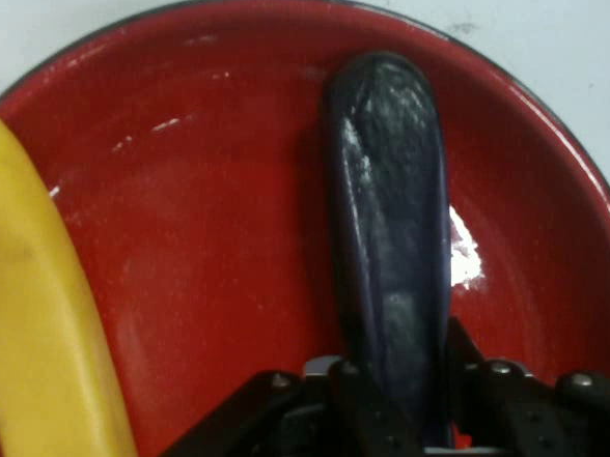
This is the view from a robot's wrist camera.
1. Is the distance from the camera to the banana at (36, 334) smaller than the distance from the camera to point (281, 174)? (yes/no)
yes
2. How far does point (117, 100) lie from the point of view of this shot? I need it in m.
0.23 m
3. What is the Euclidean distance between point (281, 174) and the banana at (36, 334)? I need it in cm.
10 cm
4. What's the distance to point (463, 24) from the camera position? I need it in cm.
26 cm
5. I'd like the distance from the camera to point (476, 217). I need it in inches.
9 in
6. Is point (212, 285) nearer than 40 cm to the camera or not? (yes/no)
yes
